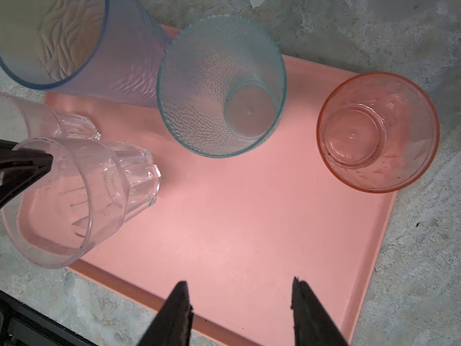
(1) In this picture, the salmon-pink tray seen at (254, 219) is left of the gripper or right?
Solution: right
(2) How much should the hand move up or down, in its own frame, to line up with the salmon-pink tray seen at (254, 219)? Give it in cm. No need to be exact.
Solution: down by 9 centimeters
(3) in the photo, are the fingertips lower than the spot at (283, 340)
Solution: no
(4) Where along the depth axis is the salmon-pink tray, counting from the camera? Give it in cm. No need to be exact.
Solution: about 27 centimeters
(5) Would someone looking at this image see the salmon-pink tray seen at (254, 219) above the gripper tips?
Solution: yes
